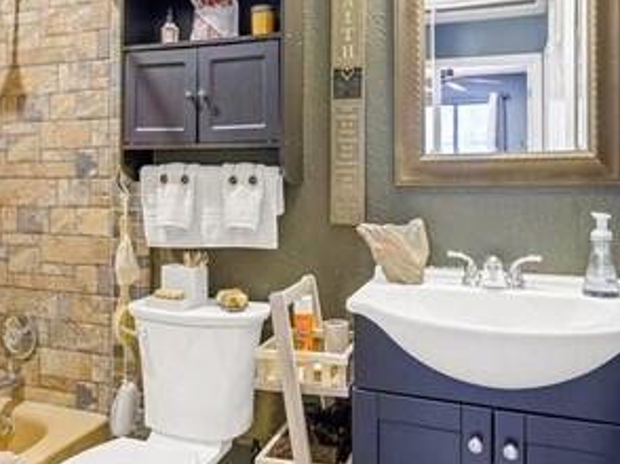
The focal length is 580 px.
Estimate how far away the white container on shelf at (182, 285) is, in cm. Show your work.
Opposite edges: (159, 286), (208, 286)
Physical size: about 16.4 cm
Apparent size = 208 - 159 = 49 px
Distance = focal length * physical size / apparent size = 580 * 16.4 / 49 = 194.1 cm
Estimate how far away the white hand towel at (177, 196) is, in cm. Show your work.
Opposite edges: (178, 163), (174, 229)
Physical size: about 22.8 cm
Apparent size = sqrt((178 - 174)^2 + (229 - 163)^2) = 66 px
Distance = focal length * physical size / apparent size = 580 * 22.8 / 66 = 200.4 cm
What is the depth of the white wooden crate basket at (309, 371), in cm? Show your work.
Opposite edges: (255, 364), (351, 373)
Physical size: about 26.5 cm
Apparent size = sqrt((351 - 255)^2 + (373 - 364)^2) = 96 px
Distance = focal length * physical size / apparent size = 580 * 26.5 / 96 = 160.1 cm
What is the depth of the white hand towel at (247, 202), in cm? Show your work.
Opposite edges: (247, 164), (247, 232)
Physical size: about 22.4 cm
Apparent size = 232 - 164 = 68 px
Distance = focal length * physical size / apparent size = 580 * 22.4 / 68 = 191.1 cm
